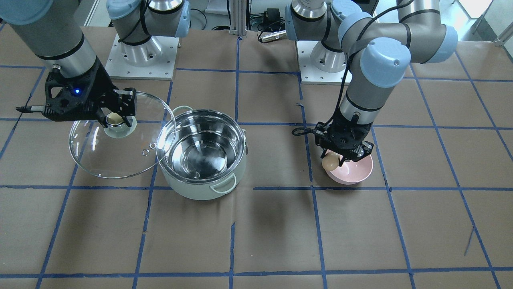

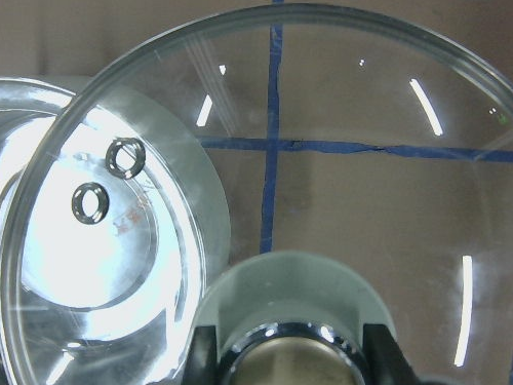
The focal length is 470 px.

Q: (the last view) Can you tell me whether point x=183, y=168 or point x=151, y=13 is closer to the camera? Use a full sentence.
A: Comparing point x=183, y=168 and point x=151, y=13, the smaller distance from the camera belongs to point x=183, y=168.
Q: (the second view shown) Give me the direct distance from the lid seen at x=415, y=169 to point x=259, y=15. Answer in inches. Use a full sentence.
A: Measured in 3D, the distance from the lid seen at x=415, y=169 to point x=259, y=15 is 10.3 inches.
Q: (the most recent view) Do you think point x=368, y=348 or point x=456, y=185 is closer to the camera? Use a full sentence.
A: In the comparison between point x=368, y=348 and point x=456, y=185, the closer to the camera is point x=368, y=348.
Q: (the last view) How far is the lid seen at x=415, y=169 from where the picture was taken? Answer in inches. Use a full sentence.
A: The depth at the lid seen at x=415, y=169 is 15.9 inches.
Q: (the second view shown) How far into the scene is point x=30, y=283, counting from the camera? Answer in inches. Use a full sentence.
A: Along the camera's viewing axis, point x=30, y=283 is 12.5 inches out.
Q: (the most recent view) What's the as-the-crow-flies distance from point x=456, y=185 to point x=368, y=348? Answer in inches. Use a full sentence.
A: Going straight from point x=456, y=185 to point x=368, y=348 covers 11.6 inches.
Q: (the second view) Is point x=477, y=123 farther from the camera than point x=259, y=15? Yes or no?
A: yes
